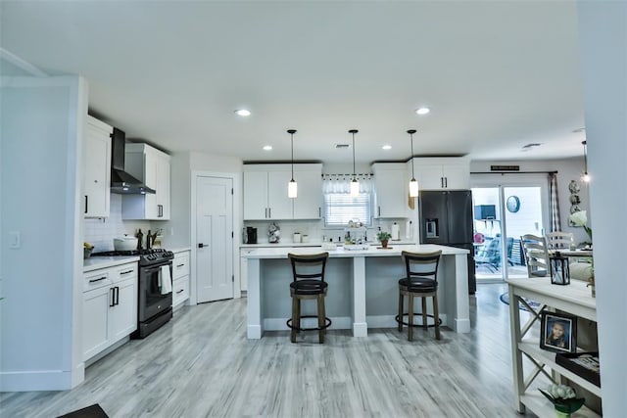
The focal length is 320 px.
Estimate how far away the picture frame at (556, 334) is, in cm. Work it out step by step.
Edge pixels: (558, 312), (558, 352)
Actual size ≈ 22.8 cm
Size in pixels = 352 − 312 = 40 px
Distance from the camera = focal length × actual size / size in pixels = 320 × 22.8 / 40 = 182.4 cm
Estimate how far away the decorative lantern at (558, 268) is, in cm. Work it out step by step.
Edge pixels: (558, 251), (560, 285)
Actual size ≈ 20.2 cm
Size in pixels = √((560 − 558)² + (285 − 251)²) = 34 px
Distance from the camera = focal length × actual size / size in pixels = 320 × 20.2 / 34 = 190.1 cm
